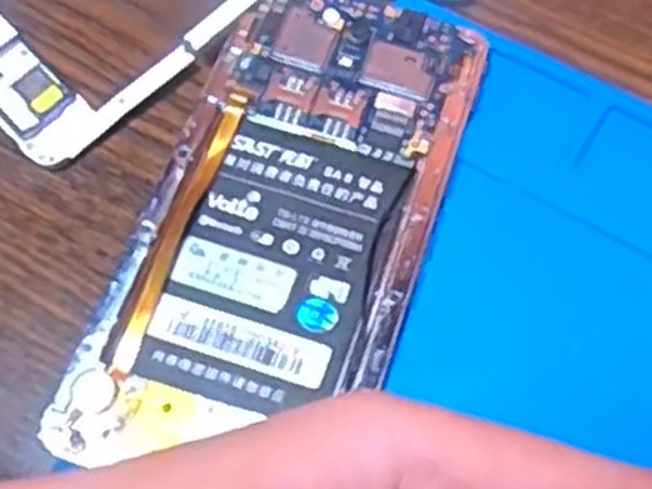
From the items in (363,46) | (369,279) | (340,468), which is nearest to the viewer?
(340,468)

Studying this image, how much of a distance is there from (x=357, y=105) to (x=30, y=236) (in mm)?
92

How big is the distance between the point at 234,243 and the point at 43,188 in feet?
0.185

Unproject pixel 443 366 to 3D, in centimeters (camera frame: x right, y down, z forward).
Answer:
(2.9, 3.0, 23.9)

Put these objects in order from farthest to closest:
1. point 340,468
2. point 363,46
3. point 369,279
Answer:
point 363,46 → point 369,279 → point 340,468

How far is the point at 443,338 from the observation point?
241mm

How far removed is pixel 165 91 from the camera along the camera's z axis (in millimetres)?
273

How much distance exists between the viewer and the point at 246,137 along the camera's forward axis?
0.259 metres

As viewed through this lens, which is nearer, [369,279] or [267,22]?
[369,279]

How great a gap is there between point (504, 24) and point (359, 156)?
66 millimetres

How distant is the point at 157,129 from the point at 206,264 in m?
0.049

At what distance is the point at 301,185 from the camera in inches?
10.00

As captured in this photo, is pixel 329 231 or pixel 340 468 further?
pixel 329 231

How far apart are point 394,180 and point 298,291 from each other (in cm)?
3.9

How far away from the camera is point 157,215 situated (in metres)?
0.248

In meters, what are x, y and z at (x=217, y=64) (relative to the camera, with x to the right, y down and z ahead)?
(-0.030, -0.050, 0.269)

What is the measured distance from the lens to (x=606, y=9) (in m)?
0.283

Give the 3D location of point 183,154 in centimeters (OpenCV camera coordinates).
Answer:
(-3.7, -2.4, 25.5)

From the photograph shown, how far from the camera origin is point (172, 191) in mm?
251

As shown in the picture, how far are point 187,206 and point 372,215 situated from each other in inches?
1.86

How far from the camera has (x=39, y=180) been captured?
264mm

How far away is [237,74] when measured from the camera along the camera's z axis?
263 mm
